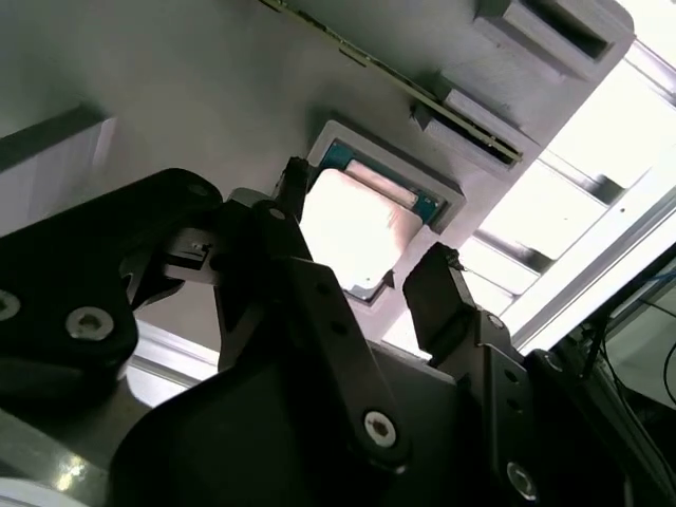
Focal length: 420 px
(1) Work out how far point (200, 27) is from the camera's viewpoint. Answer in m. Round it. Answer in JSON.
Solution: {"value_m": 0.14}
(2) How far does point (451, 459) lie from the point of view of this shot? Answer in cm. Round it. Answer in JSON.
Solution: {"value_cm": 7}
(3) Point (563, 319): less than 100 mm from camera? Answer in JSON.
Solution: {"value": false}
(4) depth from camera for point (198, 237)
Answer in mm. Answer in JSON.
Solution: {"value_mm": 97}
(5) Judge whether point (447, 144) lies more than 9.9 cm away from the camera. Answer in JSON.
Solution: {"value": true}
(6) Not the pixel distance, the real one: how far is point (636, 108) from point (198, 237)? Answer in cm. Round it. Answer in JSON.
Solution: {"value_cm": 16}
